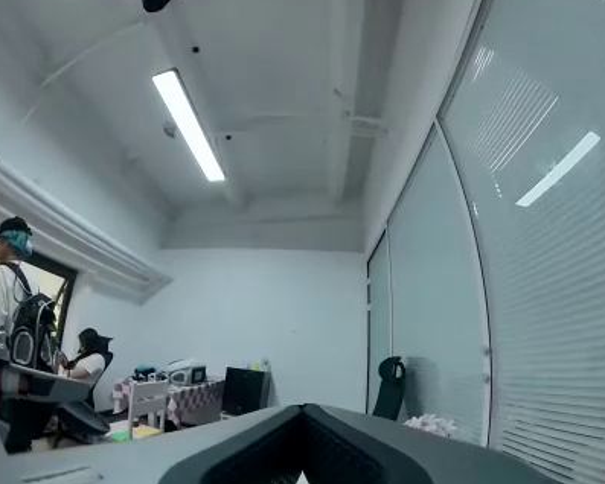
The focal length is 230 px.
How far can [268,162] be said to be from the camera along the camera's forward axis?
3.12 metres

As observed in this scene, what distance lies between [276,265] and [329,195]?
1.38 meters

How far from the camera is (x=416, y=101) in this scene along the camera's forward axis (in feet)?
4.71

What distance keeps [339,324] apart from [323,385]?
77.3 centimetres

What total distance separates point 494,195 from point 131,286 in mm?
3972

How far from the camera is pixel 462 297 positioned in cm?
84.3

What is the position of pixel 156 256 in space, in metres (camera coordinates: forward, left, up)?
(3.376, 2.379, -0.155)

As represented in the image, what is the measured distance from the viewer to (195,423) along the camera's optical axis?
210.1cm

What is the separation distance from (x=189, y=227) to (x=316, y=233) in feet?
6.92

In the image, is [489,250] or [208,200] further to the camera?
[208,200]

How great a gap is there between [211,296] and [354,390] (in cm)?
225.9

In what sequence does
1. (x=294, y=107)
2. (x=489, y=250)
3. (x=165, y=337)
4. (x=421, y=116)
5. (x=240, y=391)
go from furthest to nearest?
(x=165, y=337)
(x=294, y=107)
(x=240, y=391)
(x=421, y=116)
(x=489, y=250)

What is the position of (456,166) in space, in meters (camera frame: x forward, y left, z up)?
(0.971, -0.716, 0.384)

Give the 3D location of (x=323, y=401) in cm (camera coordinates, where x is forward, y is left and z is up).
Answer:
(224.4, -25.5, -185.0)

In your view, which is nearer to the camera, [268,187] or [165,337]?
[165,337]

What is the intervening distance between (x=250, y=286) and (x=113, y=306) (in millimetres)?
1959

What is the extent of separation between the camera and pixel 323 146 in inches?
114.74

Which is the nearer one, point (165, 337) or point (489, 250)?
point (489, 250)

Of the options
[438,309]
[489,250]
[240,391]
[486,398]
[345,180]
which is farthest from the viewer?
[345,180]

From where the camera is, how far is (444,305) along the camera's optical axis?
99.0 cm

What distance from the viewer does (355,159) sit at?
3.10 meters

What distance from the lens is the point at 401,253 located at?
1.70 m

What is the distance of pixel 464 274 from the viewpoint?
861mm
